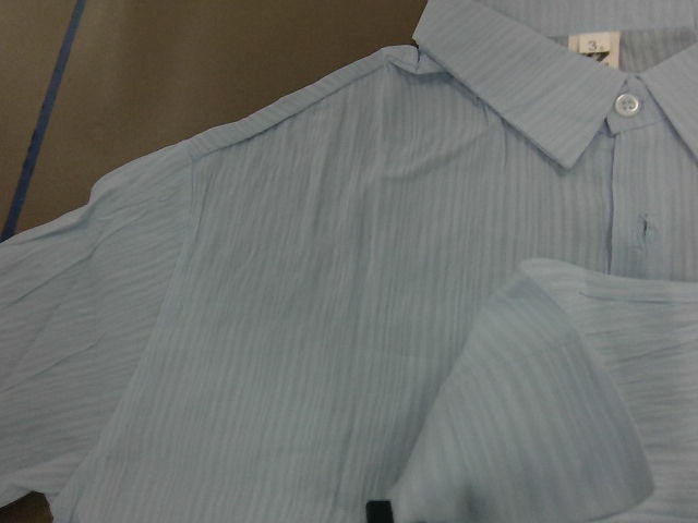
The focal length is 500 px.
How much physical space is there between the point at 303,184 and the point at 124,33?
7.65 inches

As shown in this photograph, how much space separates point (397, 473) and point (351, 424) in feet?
0.103

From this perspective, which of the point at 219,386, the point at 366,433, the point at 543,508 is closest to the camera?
the point at 543,508

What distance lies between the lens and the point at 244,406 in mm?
266

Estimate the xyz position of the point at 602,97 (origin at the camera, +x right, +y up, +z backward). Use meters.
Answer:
(0.132, 0.085, -0.264)

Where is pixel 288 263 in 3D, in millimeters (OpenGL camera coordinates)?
(-35, -2, -284)

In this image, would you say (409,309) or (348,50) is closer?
(409,309)

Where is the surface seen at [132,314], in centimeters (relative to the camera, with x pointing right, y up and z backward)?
(-13.0, -3.2, -30.0)

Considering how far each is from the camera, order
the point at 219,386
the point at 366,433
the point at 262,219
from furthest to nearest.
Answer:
the point at 262,219 → the point at 219,386 → the point at 366,433

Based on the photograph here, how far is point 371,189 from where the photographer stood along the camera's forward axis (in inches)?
11.17

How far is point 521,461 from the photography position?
0.206 meters

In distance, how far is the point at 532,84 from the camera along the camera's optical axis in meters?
0.275

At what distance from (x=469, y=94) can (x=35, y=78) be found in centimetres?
31.8

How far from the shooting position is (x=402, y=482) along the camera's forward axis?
191 millimetres

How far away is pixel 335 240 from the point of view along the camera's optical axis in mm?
281

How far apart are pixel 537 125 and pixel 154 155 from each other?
0.233 meters

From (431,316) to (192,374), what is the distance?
0.443 feet

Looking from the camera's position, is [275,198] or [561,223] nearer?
[561,223]

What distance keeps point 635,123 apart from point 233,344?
0.241 metres

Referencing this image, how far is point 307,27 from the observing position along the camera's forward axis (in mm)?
326

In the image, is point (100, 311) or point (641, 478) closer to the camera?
point (641, 478)

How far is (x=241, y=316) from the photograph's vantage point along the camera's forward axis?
0.926 feet

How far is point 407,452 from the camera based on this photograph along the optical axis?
0.241 metres
